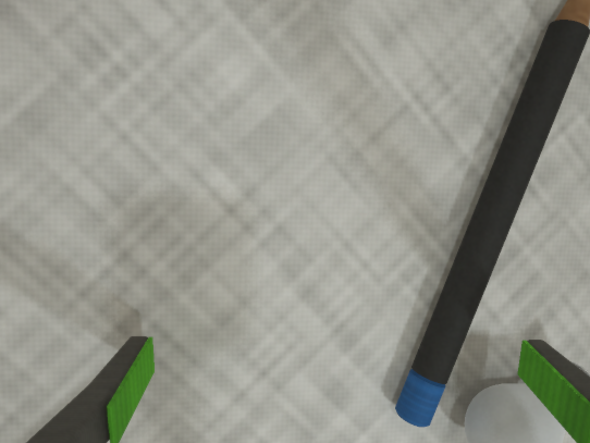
the bulb located at [514, 431] depth (from camera): 5.1 in
the pen located at [498, 205] z distance from camera: 5.2 in
distance from camera to point [457, 45]: 5.3 in
